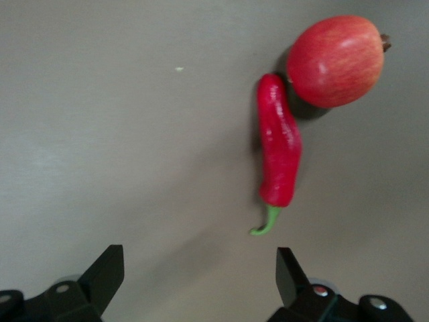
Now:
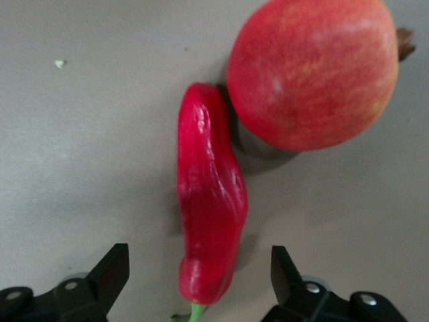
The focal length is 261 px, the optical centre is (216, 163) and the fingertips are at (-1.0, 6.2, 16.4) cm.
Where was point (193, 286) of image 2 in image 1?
[273, 196]
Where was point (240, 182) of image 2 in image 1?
[297, 130]
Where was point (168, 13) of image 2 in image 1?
[242, 33]
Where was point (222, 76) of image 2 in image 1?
[278, 68]
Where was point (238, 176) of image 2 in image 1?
[296, 127]
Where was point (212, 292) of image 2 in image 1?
[285, 198]
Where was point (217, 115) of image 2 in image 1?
[281, 91]
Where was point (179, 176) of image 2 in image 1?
[261, 129]
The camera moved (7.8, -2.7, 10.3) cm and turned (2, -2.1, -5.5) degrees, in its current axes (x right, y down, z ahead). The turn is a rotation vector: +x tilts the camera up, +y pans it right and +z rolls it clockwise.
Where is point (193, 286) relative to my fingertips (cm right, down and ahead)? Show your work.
Same point in image 1: (273, 196)
Lens distortion: small
Without the rotation = (273, 196) rotated by (-2, 2.1, 5.5) degrees = (280, 211)
Disparity in x = 280 − 193 = 87 px
Pixels from centre = 280 − 216 = 64 px
Depth = (focal length × move right − pixels from centre × move ahead) ÷ disparity = (261 × 7.8 − 64 × 10.3) ÷ 87 = (2035.8 − 659.2) ÷ 87 = 1376.6 ÷ 87 = 15.8 cm
Right of the camera = (x − centre x) × depth ÷ focal length = (193 − 216) × 15.8 ÷ 261 = -1.4 cm
Down from the camera = (y − centre y) × depth ÷ focal length = (286 − 163) × 15.8 ÷ 261 = 7.4 cm
From the fingertips = (right, down, depth) − fingertips = (-1.4, 7.4, 15.8) − (-1.0, 6.2, 16.4) = (-0.4, 1.2, -0.6) cm
Between the fingers? maybe
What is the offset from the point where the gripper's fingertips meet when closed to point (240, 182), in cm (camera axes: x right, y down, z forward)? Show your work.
Same point in image 1: (297, 130)
Lens distortion: small
Without the rotation = (297, 130) rotated by (-2, 2.1, 5.5) degrees = (310, 147)
Disparity in x = 310 − 240 = 70 px
Pixels from centre = 310 − 216 = 94 px
Depth = (focal length × move right − pixels from centre × move ahead) ÷ disparity = (261 × 7.8 − 94 × 10.3) ÷ 70 = (2035.8 − 968.2) ÷ 70 = 1067.6 ÷ 70 = 15.3 cm
Right of the camera = (x − centre x) × depth ÷ focal length = (240 − 216) × 15.3 ÷ 261 = 1.4 cm
Down from the camera = (y − centre y) × depth ÷ focal length = (182 − 163) × 15.3 ÷ 261 = 1.1 cm
From the fingertips = (right, down, depth) − fingertips = (1.4, 1.1, 15.3) − (-1.0, 6.2, 16.4) = (2.4, -5.1, -1.1) cm
Between the fingers? no
